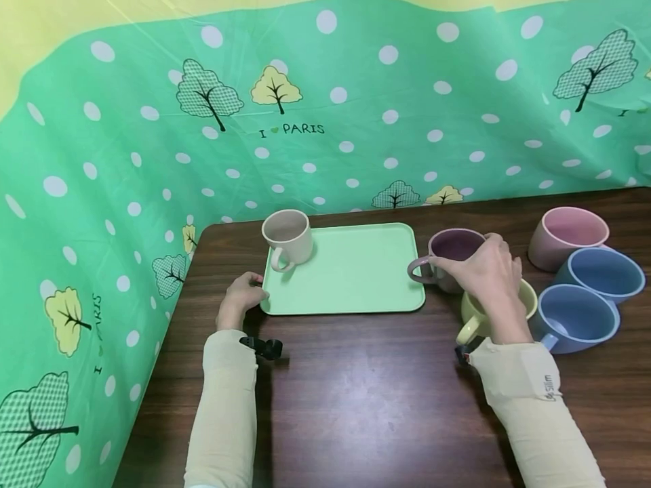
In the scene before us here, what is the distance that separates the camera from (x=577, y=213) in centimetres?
50.0

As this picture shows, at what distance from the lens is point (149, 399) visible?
53.1 centimetres

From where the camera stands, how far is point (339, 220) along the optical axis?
74.7 cm

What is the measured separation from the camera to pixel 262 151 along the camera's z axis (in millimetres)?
582

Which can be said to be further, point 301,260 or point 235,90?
point 301,260

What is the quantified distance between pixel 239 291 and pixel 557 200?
2.238 feet

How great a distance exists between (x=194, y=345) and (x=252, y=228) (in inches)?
12.27

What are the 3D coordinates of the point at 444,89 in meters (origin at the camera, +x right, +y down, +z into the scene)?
(0.174, -0.252, 0.465)

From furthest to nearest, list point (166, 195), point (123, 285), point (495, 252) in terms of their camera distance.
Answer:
point (166, 195)
point (123, 285)
point (495, 252)

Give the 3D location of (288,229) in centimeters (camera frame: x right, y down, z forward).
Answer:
(-6.9, -2.9, 59.0)

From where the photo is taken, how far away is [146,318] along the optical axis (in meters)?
0.526

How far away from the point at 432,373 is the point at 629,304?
0.350 meters

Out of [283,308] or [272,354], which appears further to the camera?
[283,308]

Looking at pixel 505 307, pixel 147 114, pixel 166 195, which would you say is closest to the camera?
pixel 505 307

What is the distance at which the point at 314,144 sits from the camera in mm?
576

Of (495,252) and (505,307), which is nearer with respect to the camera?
(505,307)

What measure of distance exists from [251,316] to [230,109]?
40.3 cm

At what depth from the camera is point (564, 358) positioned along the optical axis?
0.458m

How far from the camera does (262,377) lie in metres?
0.525

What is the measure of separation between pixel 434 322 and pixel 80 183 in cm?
58.0

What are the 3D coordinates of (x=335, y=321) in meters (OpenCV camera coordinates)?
(0.018, 0.155, 0.569)

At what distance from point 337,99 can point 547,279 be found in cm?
49.8

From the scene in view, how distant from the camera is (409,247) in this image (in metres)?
0.628
